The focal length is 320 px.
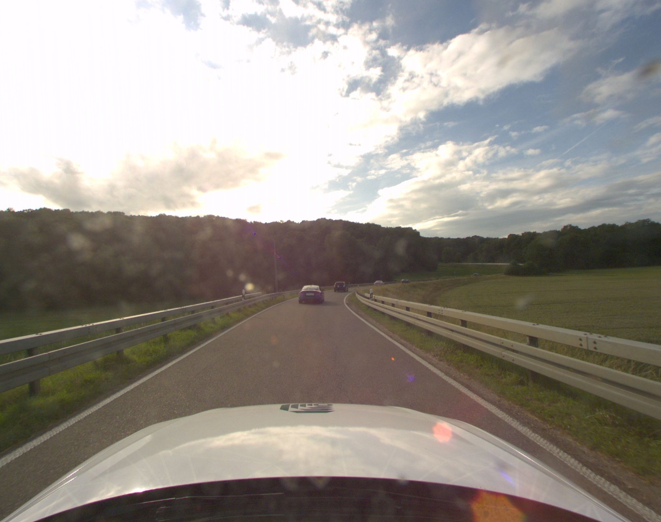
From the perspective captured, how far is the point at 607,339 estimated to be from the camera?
30168 mm

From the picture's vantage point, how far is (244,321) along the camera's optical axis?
535 inches

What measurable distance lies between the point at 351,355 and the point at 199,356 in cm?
351

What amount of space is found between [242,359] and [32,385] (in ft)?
12.2

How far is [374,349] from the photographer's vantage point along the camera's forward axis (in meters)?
7.84

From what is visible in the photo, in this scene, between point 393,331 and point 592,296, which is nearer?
point 393,331

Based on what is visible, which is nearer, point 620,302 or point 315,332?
point 315,332

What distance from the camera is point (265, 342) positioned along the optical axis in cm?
875

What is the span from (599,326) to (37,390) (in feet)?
154

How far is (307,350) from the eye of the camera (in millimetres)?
7696

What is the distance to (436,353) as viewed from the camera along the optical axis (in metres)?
7.12

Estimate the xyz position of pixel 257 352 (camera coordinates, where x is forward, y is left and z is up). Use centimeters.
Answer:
(761, 182, -220)

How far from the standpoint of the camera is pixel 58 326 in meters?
48.3

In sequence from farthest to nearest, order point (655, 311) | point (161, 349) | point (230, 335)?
point (655, 311)
point (230, 335)
point (161, 349)

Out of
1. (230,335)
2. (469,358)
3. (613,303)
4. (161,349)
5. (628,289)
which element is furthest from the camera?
(628,289)

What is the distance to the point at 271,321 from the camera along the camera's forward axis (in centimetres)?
1345

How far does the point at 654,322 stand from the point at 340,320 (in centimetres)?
4236

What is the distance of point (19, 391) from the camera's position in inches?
135

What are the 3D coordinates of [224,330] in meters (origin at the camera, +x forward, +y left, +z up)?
(11.10, 3.85, -2.45)

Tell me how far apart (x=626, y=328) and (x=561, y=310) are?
15.0 m

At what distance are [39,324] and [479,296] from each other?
85138mm

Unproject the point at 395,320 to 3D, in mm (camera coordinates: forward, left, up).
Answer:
(12269, -2352, -2242)

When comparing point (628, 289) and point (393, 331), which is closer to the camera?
point (393, 331)
